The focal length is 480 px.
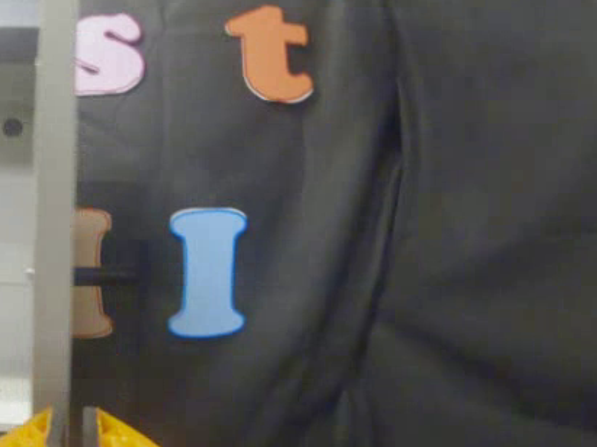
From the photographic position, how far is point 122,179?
95.1 centimetres

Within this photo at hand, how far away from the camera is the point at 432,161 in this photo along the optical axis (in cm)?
96.3

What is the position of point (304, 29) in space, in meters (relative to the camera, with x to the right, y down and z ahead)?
(0.053, -0.510, 1.053)

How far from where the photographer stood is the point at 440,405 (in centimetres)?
81.0

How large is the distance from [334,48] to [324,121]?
20.1cm

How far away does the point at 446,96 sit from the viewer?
3.081 feet

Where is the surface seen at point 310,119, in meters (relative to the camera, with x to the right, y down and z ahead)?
(0.038, -0.259, 1.056)

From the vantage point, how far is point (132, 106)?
3.150 feet

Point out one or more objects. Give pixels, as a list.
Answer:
- cabinet door (58, 116)

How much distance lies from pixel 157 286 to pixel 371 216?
0.49m

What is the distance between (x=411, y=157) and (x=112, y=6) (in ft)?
2.55

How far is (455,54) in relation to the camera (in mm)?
915

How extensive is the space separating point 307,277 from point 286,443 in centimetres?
45.1

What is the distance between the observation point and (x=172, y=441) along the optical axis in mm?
979

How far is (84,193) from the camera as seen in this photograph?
3.054 ft
